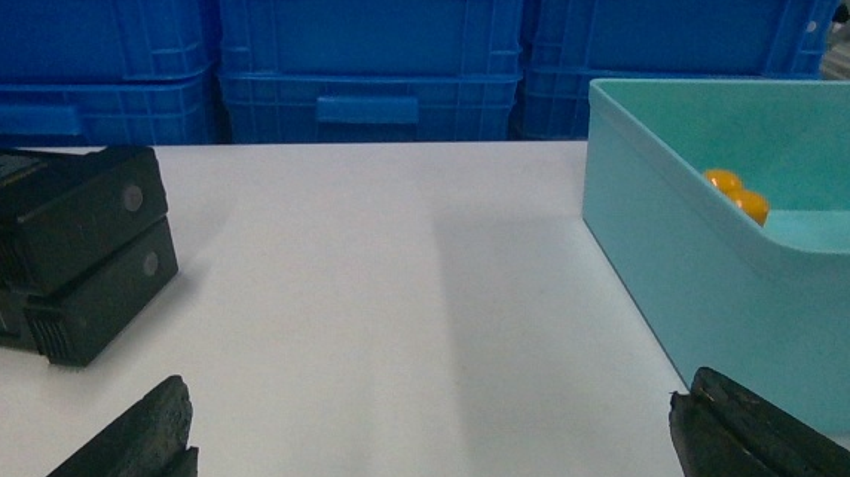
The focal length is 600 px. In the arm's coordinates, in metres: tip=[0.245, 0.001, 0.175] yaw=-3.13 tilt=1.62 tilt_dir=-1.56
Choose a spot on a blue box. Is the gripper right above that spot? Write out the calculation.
Blue box: pixel (672, 235)
Where the gripper would land: below the image
Error right in the image ≈ 0.131 m
Error up in the image ≈ 0.186 m
Image right, in the arm's axes = (cos(yaw), sin(yaw)) = (cos(-3.13), sin(-3.13)) = (-1.000, -0.012)
Image up, in the arm's axes = (-sin(yaw), cos(yaw)) = (0.012, -1.000)
Move = error right × image right + error up × image up = 0.131 × (-1.000, -0.012) + 0.186 × (0.012, -1.000) = (-0.129, -0.188) m
New position = tip + move = (0.245, 0.001) + (-0.129, -0.188) = (0.116, -0.187) m
Distance to move = √((-0.129)² + (-0.188)²) = 0.228 m
Lined up (within 0.02 m)? 0.228 ≥ 0.02, so no
